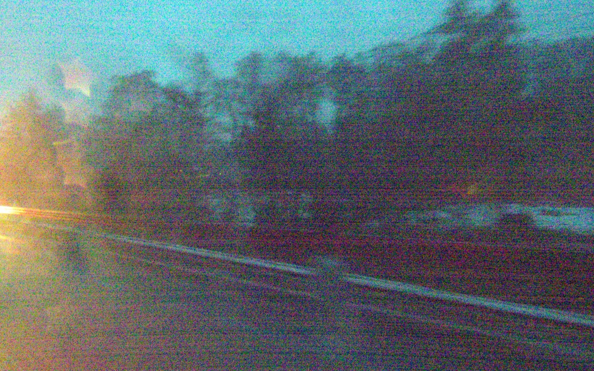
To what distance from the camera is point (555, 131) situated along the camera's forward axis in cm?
3750

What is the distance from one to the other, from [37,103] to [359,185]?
179ft

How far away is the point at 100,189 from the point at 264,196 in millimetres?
31320

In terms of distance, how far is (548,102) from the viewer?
126ft

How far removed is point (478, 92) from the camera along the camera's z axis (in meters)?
37.0

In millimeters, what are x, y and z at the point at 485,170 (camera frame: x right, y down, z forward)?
(17549, -1396, 39427)

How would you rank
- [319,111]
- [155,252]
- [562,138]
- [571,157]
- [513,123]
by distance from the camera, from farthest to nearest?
[571,157], [319,111], [562,138], [513,123], [155,252]

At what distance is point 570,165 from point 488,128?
196ft

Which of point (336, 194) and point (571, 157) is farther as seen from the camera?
point (571, 157)

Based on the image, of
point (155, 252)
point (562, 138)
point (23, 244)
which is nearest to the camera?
point (23, 244)

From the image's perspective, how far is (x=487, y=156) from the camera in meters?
35.2

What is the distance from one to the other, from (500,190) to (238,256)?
24.2m

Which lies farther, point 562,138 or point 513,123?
point 562,138

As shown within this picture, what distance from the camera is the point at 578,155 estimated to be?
272ft

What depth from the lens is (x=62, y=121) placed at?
65747 mm

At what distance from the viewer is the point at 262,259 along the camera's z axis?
3540cm

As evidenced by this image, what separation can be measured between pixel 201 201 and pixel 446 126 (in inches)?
1118

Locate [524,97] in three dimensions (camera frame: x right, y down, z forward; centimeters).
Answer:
(2202, -832, 4126)

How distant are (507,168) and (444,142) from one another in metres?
5.87

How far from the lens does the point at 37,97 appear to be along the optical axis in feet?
221

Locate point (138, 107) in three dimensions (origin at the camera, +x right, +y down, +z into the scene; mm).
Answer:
(-21640, -10400, 52737)

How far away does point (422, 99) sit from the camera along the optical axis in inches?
1554

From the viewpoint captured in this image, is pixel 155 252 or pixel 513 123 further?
pixel 513 123
